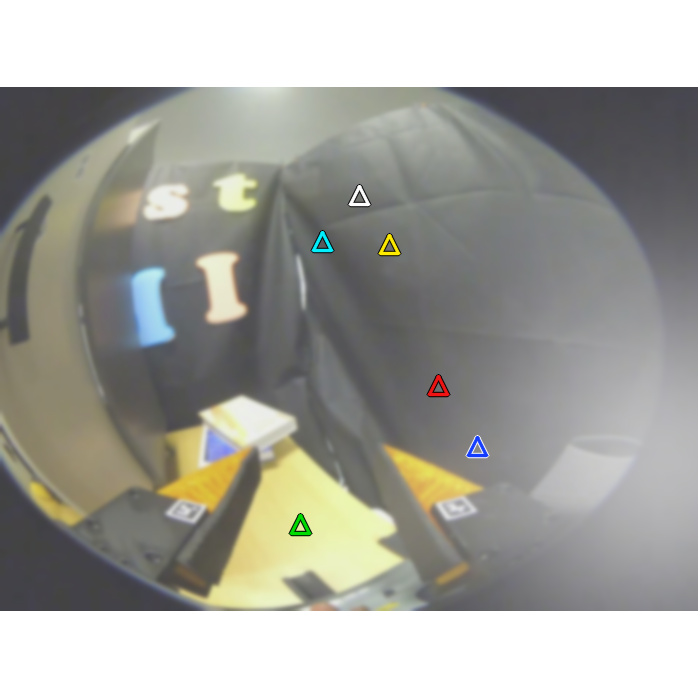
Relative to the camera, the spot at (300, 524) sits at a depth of 0.315 m.
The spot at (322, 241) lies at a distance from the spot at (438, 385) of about 0.652 m.
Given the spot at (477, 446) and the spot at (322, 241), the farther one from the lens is the spot at (322, 241).
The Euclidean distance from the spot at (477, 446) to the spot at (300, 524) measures 0.467 m.
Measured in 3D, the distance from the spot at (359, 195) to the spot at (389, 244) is 0.230 m.
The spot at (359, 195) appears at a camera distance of 0.566 m.
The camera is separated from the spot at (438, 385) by 0.559 m.
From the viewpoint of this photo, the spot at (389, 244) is 0.556 m away.
